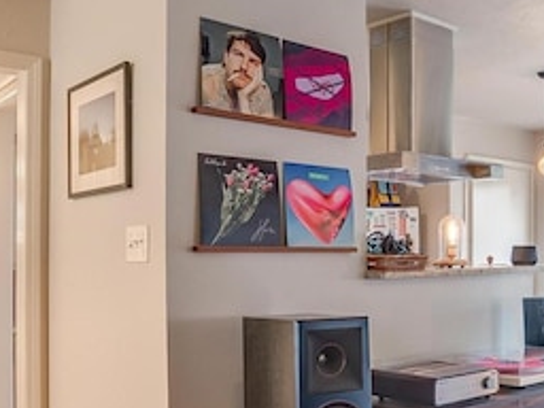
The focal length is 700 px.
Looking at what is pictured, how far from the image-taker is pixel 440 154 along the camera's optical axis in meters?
3.30

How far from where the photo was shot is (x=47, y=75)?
3.24 metres

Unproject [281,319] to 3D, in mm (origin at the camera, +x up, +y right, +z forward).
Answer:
(-344, 35, 2088)

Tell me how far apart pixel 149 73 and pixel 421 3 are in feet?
4.62

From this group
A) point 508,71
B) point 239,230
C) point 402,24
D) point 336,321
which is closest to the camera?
point 336,321

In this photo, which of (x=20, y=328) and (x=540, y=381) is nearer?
(x=540, y=381)

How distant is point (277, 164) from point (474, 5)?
1.36 meters

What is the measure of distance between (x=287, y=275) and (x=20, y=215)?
1.32 m

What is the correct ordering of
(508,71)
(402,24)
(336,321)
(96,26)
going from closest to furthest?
(336,321) < (96,26) < (402,24) < (508,71)

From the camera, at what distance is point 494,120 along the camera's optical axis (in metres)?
5.98

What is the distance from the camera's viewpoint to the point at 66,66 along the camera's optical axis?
3.10 m

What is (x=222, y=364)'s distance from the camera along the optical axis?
2.37 m

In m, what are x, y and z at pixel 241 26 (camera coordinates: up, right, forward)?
(0.60, -0.09, 2.53)

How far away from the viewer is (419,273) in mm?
2785

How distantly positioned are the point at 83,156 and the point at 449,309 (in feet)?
5.32

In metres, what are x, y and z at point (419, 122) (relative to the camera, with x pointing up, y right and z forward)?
(0.38, 0.69, 3.24)

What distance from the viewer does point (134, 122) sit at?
2546mm

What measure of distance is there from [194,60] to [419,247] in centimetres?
373

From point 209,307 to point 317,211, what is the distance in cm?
54

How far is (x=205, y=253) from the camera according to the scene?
237 cm

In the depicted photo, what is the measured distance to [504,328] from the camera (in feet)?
10.9

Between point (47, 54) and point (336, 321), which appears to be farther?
point (47, 54)
